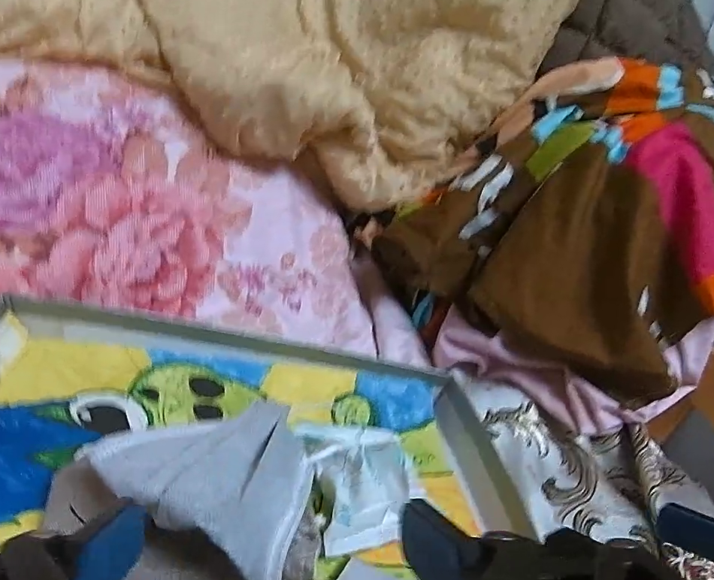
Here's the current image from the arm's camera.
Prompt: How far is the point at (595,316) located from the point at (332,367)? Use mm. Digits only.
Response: 217

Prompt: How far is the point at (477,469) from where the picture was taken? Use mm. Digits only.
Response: 381

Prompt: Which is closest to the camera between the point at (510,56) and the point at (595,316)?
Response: point at (595,316)

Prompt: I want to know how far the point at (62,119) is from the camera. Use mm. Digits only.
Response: 414

